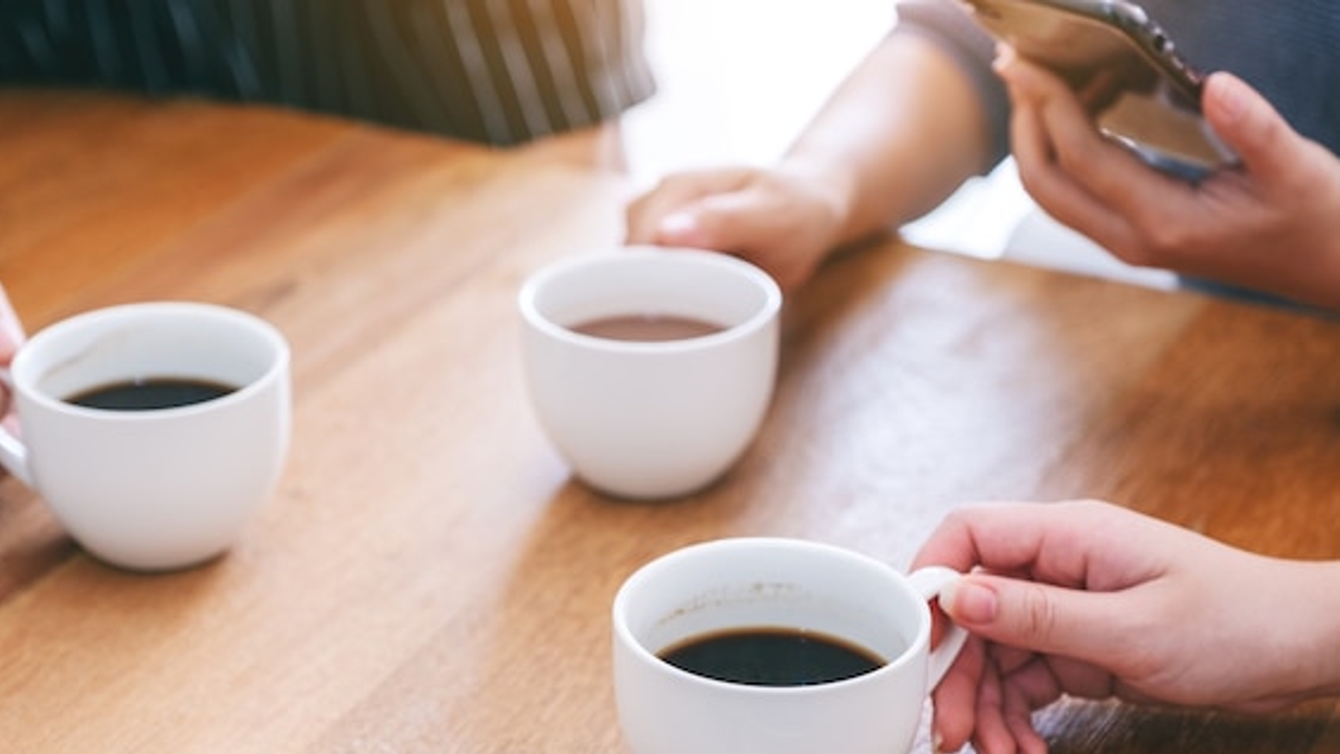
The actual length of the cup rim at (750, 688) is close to 8.4 centimeters.
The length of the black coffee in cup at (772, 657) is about 6.2 centimeters.
